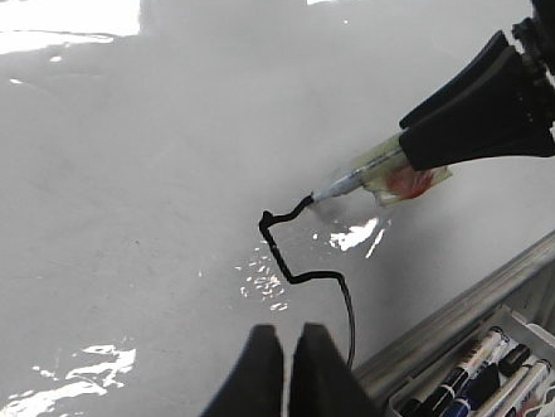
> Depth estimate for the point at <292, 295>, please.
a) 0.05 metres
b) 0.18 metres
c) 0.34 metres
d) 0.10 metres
c
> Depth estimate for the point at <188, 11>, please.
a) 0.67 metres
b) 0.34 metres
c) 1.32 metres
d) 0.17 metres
b
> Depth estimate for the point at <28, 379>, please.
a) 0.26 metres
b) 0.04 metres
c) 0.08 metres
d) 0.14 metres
a
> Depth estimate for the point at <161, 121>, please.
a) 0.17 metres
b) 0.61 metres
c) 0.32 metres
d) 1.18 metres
c
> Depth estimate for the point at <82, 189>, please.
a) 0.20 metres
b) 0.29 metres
b
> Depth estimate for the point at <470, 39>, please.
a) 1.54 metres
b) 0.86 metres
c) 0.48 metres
c
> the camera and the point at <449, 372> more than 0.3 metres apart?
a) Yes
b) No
a
